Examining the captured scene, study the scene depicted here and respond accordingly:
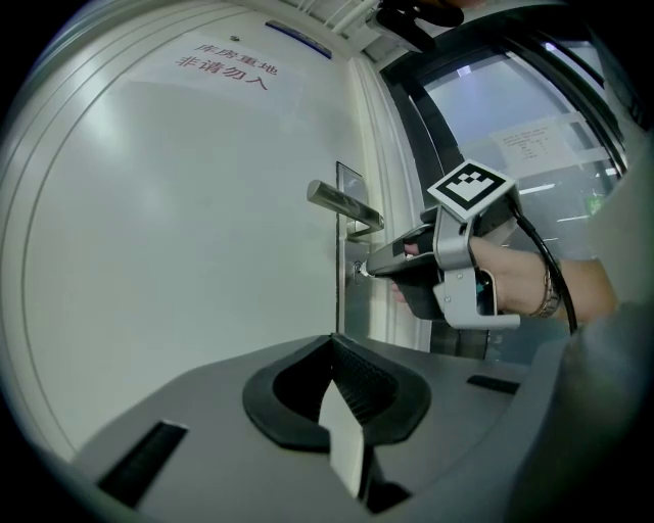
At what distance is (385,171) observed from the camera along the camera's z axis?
30.6cm

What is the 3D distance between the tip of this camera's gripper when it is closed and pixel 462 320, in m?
0.10

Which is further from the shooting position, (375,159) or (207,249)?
(375,159)

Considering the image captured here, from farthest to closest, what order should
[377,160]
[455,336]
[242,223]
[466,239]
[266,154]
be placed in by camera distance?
[455,336], [377,160], [266,154], [242,223], [466,239]

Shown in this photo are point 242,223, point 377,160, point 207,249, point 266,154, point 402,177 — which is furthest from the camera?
point 402,177

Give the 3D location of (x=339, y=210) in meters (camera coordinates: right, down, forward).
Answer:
(0.013, -0.057, 0.170)

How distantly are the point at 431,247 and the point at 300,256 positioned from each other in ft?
0.50

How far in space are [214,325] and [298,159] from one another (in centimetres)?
24.5

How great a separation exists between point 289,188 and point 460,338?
681mm

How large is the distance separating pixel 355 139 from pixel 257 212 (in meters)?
0.31

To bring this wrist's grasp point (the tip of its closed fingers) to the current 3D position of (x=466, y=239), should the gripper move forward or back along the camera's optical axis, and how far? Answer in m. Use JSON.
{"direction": "back", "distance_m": 0.018}

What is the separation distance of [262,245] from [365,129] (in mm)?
402

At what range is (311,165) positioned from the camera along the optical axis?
0.22 m

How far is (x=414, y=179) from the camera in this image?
0.44 meters

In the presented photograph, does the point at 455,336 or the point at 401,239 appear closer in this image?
the point at 401,239

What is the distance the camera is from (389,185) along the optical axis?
0.997ft

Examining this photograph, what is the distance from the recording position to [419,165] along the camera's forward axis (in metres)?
0.51

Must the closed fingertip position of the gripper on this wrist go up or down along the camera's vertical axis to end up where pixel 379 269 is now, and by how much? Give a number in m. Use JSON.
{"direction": "up", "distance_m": 0.043}

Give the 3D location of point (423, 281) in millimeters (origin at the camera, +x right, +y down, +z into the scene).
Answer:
(102, 22, 150)

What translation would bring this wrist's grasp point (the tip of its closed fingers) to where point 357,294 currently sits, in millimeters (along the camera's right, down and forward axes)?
(38, 2, 135)

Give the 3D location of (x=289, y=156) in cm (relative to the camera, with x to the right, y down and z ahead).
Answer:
(-5.8, -15.5, 20.1)

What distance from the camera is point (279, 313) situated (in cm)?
17.3

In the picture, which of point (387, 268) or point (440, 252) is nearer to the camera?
point (440, 252)

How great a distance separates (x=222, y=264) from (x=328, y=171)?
0.22 m

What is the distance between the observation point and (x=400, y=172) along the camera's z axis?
1.076ft

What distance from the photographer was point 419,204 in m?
0.43

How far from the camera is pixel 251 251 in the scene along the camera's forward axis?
161mm
